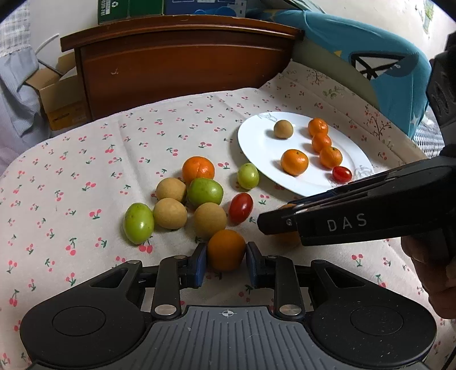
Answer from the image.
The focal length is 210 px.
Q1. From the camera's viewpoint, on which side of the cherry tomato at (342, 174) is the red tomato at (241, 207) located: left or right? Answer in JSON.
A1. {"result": "left"}

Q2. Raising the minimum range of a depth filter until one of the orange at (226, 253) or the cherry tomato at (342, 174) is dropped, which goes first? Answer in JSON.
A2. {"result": "the orange"}

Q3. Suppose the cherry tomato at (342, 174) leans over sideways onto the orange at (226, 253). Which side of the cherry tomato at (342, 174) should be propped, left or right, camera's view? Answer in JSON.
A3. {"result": "left"}

